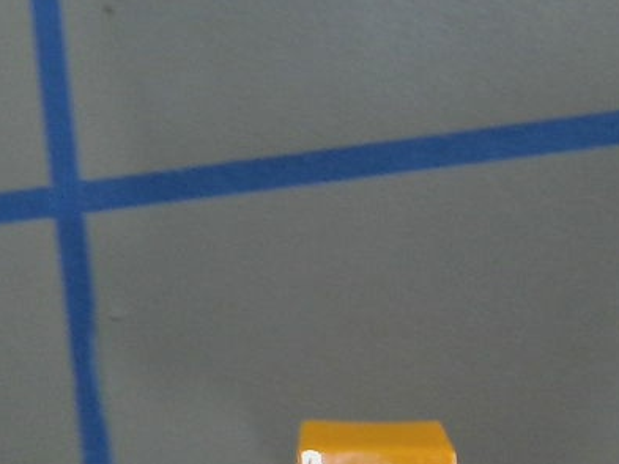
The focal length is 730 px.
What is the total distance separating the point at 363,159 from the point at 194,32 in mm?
73

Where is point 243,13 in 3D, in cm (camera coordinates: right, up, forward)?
(-2.2, 7.4, 24.7)

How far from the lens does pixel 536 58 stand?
0.235 m

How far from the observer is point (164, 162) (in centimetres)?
25.0

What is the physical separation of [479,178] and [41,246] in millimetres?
152

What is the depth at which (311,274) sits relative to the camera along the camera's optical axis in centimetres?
24.3

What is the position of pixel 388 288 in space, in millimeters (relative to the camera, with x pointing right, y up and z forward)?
(26, -19, 240)

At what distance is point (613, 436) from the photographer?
0.755 feet

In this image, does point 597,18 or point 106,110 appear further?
point 106,110

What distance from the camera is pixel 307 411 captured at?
0.243 m

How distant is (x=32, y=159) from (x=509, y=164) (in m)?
0.163

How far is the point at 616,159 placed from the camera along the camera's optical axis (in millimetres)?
231

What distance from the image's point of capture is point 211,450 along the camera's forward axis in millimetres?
247

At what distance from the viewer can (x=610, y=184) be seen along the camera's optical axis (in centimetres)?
23.1

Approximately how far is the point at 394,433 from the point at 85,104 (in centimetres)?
16.6

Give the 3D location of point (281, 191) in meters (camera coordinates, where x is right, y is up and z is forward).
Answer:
(-0.010, 0.014, 0.245)

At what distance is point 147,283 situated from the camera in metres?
0.250

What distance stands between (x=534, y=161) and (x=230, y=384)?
0.125 metres

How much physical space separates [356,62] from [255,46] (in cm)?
3.5
